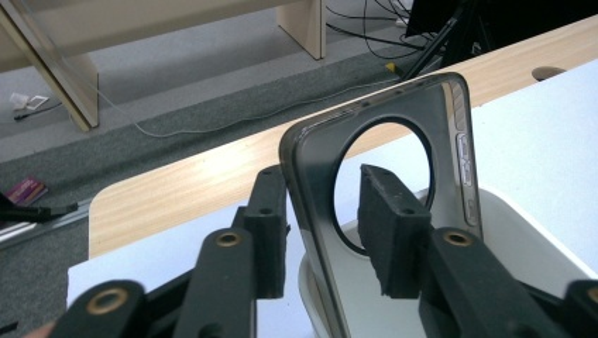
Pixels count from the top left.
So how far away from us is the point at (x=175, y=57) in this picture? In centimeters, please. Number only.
186.5
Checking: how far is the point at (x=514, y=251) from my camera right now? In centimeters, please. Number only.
12.8
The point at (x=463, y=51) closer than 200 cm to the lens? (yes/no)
Yes.
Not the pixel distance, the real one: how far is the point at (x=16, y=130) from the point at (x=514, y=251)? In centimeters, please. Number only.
201.0
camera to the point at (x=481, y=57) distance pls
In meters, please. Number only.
0.425
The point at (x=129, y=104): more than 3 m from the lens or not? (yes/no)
No.
